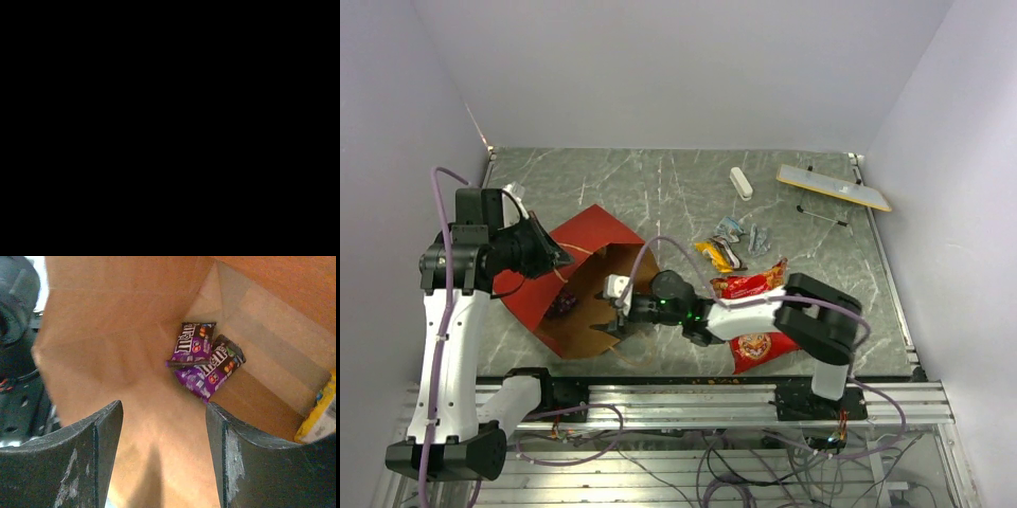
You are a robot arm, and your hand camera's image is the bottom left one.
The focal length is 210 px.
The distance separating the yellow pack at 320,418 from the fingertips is 9.0 in.
